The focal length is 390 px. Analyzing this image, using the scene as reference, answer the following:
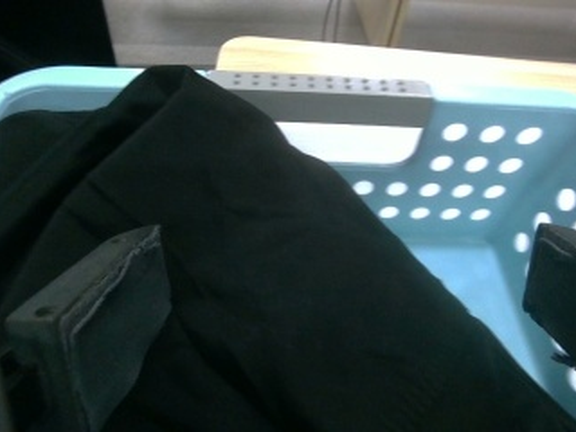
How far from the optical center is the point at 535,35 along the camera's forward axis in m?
1.680

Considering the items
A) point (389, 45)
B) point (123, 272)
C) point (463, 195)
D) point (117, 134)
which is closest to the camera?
point (123, 272)

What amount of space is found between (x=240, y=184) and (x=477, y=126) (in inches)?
3.71

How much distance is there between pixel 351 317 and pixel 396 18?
1.525 metres

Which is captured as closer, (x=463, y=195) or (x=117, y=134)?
(x=117, y=134)

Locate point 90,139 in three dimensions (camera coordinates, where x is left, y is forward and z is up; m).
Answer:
(0.059, 0.120, 0.023)

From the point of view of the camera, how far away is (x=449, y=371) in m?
0.084

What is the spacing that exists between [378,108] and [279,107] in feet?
0.116

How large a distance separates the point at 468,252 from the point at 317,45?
0.232 meters

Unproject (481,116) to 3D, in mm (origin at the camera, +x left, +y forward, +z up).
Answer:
(-71, 140, 37)

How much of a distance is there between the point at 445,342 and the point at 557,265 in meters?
0.029

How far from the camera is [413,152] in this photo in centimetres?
15.5

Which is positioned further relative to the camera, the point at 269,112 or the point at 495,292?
the point at 495,292

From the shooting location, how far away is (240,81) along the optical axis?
0.447 ft

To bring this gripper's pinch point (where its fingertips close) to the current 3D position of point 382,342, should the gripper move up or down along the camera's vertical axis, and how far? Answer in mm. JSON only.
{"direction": "down", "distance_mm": 21}

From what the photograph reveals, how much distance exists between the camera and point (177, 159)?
0.114 meters

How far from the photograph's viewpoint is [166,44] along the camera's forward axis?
1.508 meters

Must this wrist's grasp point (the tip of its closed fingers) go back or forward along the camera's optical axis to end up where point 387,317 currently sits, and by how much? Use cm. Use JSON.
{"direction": "back", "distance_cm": 2.3}

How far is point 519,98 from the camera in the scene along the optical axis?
0.138 meters

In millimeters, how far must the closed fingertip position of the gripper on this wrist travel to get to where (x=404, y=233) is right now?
90

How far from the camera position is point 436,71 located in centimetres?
32.6

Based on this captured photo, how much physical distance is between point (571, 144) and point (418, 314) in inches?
4.20

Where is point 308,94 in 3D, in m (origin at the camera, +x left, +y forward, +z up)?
(-0.007, 0.135, 0.042)

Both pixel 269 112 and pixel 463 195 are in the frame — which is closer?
pixel 269 112

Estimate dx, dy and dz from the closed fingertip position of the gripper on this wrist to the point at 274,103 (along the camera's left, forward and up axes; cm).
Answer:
(2.0, 2.5, 4.7)

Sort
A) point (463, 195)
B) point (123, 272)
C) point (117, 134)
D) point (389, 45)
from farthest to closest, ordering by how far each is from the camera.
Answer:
point (389, 45), point (463, 195), point (117, 134), point (123, 272)

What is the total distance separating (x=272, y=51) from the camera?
1.089ft
